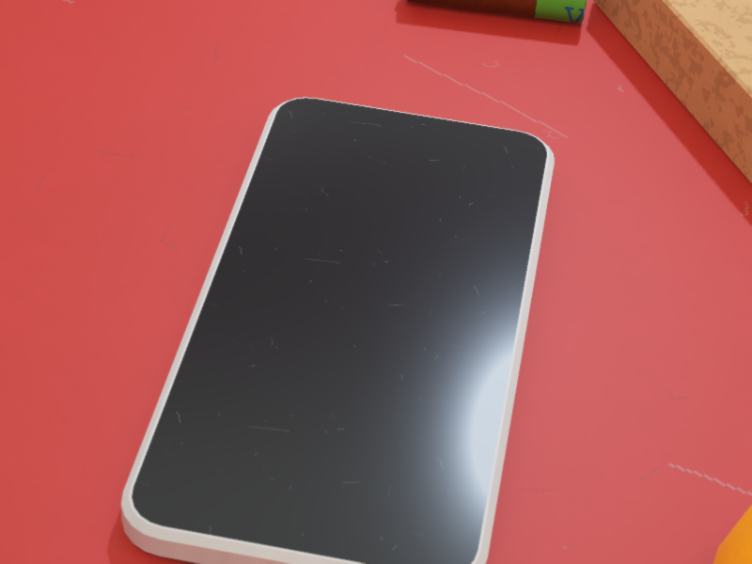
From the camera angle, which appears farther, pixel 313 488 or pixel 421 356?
pixel 421 356

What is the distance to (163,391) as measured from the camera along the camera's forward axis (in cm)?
36.8

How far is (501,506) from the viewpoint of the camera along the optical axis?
14.15 inches

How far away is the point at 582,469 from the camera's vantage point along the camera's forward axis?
36.9 cm

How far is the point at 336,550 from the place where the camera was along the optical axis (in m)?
0.337

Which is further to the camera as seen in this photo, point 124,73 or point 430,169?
point 124,73

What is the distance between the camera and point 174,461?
351mm

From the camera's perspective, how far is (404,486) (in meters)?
0.351

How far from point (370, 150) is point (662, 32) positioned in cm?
9.4

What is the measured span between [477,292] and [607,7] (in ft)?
0.451

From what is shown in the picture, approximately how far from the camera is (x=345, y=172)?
0.426 meters

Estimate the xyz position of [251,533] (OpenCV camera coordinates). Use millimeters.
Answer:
(-24, 48, 339)

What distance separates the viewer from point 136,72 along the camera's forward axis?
1.526 ft

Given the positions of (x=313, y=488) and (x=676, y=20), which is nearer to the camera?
(x=313, y=488)

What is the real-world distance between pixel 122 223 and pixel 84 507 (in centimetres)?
8.9

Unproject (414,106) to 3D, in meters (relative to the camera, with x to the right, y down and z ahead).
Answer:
(0.010, -0.046, 0.462)

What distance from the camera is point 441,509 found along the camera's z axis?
1.138ft

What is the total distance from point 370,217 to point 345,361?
0.049 m

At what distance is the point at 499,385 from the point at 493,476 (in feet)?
0.085

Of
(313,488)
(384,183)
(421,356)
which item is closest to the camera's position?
(313,488)

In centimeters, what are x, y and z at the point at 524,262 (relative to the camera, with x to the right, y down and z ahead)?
(3.4, -0.4, 40.5)

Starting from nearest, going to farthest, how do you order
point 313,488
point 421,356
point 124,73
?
point 313,488, point 421,356, point 124,73

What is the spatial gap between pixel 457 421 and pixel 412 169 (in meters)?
0.085
